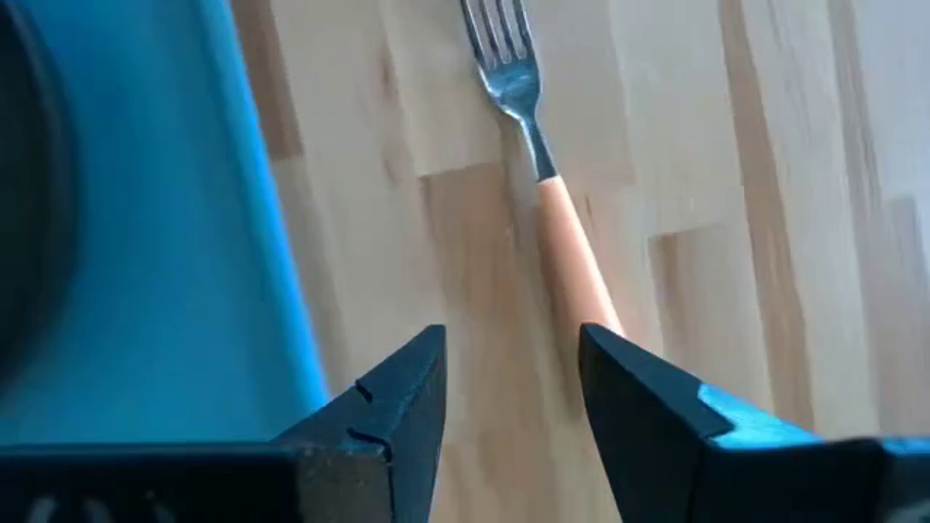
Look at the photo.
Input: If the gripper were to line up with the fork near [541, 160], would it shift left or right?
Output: right
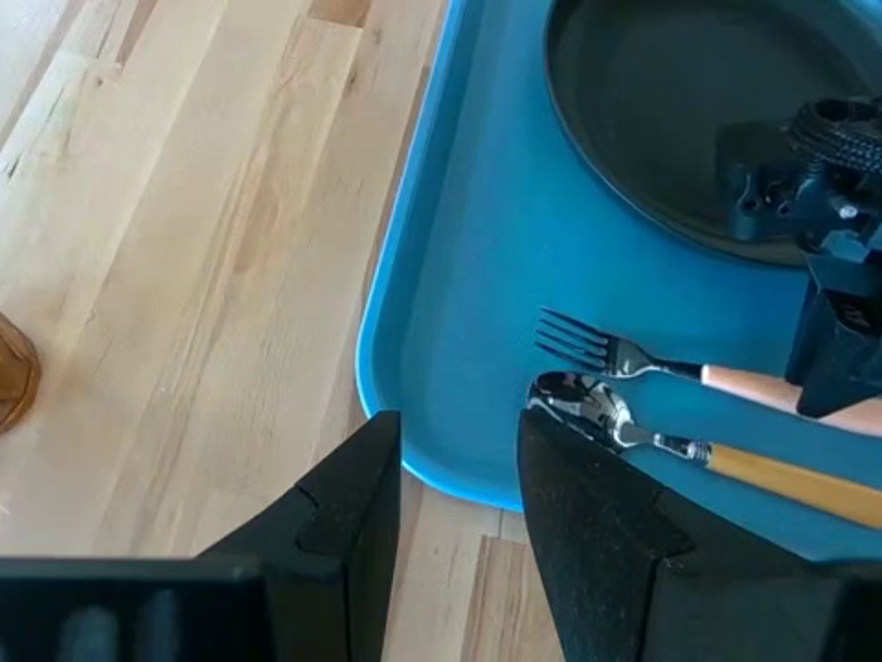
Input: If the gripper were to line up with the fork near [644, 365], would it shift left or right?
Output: right
